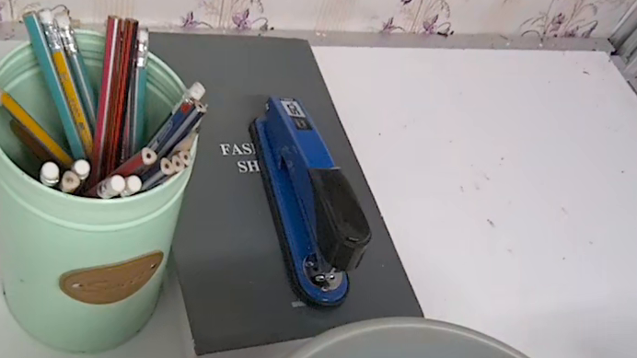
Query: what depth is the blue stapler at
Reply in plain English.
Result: That's 399 millimeters.
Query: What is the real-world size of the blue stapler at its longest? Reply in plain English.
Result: Probably 147 millimeters.
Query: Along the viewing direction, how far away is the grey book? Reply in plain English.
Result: It's roughly 399 millimeters from the lens.
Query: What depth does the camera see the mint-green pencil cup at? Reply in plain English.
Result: 304 millimeters or so.
